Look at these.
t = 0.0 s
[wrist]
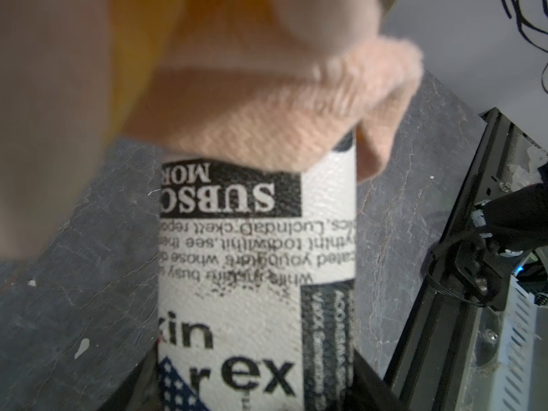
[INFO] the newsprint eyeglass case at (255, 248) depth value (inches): 2.4
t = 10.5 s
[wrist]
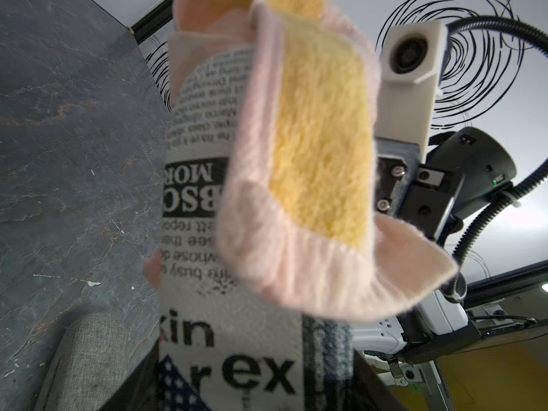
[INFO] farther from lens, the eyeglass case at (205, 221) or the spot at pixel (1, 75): spot at pixel (1, 75)
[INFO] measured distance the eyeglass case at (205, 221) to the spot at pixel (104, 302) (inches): 11.5
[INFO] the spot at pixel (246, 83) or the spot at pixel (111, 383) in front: spot at pixel (246, 83)
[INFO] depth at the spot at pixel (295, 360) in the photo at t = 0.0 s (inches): 2.4
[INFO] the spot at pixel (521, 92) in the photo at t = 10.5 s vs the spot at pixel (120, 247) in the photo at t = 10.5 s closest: spot at pixel (120, 247) in the photo at t = 10.5 s
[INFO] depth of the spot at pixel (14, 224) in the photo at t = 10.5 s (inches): 7.9
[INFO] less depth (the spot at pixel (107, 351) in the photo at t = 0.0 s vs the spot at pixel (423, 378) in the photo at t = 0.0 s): spot at pixel (107, 351) in the photo at t = 0.0 s
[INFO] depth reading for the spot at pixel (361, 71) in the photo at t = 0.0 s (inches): 2.1
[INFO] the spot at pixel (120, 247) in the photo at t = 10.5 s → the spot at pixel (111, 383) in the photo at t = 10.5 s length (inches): 6.3
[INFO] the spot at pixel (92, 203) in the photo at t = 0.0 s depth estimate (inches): 6.9
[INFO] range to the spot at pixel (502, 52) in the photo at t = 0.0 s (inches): 17.8
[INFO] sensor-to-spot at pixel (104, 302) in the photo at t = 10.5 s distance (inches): 10.1
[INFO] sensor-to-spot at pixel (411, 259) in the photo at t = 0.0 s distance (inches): 10.7
